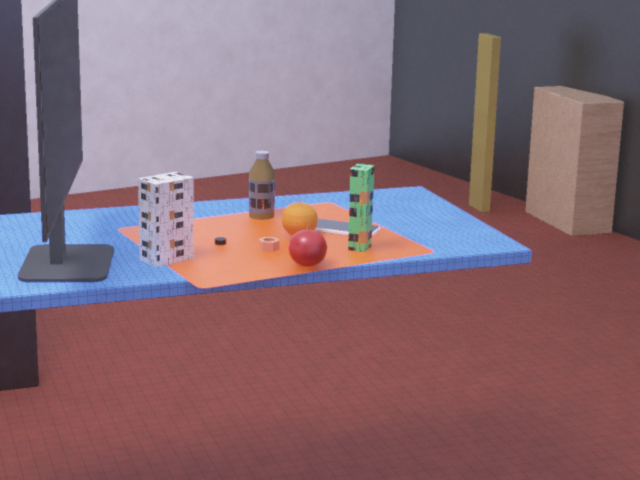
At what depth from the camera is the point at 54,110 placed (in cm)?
222.0

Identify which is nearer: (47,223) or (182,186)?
(47,223)

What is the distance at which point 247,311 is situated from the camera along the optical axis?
4.452 metres

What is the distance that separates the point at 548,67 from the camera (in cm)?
576.3

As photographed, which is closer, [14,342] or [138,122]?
[14,342]

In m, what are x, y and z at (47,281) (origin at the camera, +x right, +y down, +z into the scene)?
(-0.515, 0.078, 2.346)

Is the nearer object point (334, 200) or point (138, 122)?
point (334, 200)

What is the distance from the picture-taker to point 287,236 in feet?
8.781

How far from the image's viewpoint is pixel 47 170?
6.973ft

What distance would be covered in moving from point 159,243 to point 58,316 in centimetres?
202.8

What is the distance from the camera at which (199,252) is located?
255.2cm

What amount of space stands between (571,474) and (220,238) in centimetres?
128.2

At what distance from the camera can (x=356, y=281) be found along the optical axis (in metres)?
4.803

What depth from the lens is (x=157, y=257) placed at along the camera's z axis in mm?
2445

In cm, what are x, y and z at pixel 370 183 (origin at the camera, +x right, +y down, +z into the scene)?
(10.4, -11.6, 255.6)

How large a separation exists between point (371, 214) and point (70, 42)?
70.4 cm

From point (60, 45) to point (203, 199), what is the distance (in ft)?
11.887
